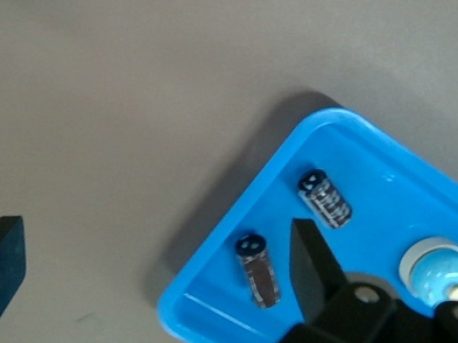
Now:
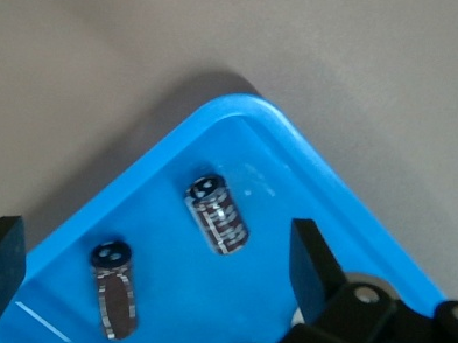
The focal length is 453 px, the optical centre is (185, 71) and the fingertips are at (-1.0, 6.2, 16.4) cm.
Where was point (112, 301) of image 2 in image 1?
[259, 279]
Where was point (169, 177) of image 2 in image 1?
[283, 180]
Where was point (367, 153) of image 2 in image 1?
[431, 128]
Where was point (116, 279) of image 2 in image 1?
[259, 263]
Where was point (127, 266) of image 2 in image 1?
[265, 251]
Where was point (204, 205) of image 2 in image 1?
[314, 195]
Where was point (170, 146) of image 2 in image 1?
[283, 158]
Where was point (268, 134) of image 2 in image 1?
[352, 133]
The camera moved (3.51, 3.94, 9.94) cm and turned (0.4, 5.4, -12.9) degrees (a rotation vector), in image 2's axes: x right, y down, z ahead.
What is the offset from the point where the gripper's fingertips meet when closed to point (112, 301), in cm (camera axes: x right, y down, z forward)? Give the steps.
Same point in image 1: (259, 279)
Lens distortion: small
With the camera's turn undone = (259, 279) rotated by (-0.4, -5.4, 12.9) degrees = (168, 288)
Parallax in x = 168 - 112 = 56 px
Pixels from centre = 168 - 185 = -17 px
Depth = (focal length * move right - pixels from centre * move ahead) / parallax = (453 * 3.51 - (-17) * 9.94) / 56 = (1590.03 - (-168.98)) / 56 = 1759.01 / 56 = 31.4 cm
Right of the camera ~ -5.1 cm
Down from the camera ~ 16.1 cm
Offset = (right, down, depth) - fingertips = (-5.1, 16.1, 31.4) - (-1.0, 6.2, 16.4) = (-4.1, 9.9, 15.0) cm
Would the fingertips close on that exact spot? no
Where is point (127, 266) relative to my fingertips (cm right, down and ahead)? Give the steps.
Same point in image 1: (265, 251)
Lens distortion: small
With the camera's turn undone = (265, 251) rotated by (-0.4, -5.4, 12.9) degrees = (180, 262)
Parallax in x = 180 - 127 = 53 px
Pixels from centre = 180 - 185 = -5 px
Depth = (focal length * move right - pixels from centre * move ahead) / parallax = (453 * 3.51 - (-5) * 9.94) / 53 = (1590.03 - (-49.7)) / 53 = 1639.73 / 53 = 30.9 cm
Right of the camera = (x - centre x) * depth / focal length = (127 - 185) * 30.9 / 453 = -4.0 cm
Down from the camera = (y - centre y) * depth / focal length = (266 - 71) * 30.9 / 453 = 13.3 cm
Offset = (right, down, depth) - fingertips = (-4.0, 13.3, 30.9) - (-1.0, 6.2, 16.4) = (-3.0, 7.1, 14.5) cm
Would the fingertips close on that exact spot? no
